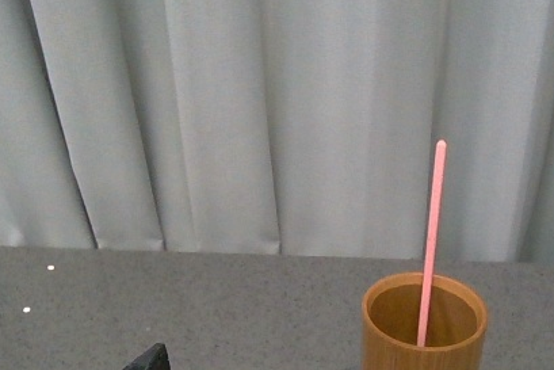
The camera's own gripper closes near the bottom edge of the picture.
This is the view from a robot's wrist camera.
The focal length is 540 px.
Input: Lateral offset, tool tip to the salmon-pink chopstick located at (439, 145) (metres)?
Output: 0.063 metres right.
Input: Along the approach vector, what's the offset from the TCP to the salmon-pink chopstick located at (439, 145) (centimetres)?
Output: Approx. 28.3 centimetres.
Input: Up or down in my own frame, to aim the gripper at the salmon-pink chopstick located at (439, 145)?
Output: Down.
